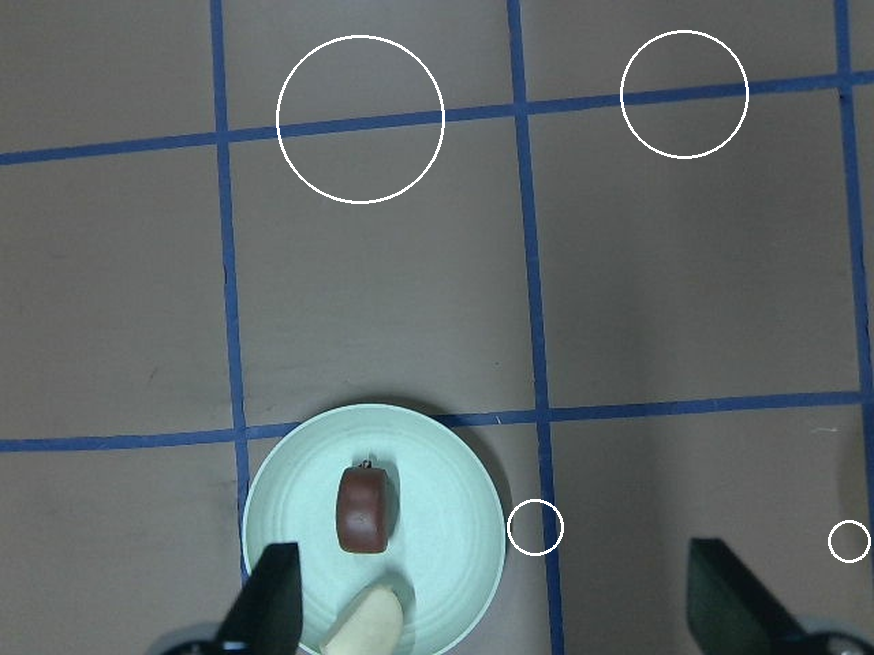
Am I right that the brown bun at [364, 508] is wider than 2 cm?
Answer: Yes
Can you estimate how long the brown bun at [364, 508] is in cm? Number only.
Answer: 6.3
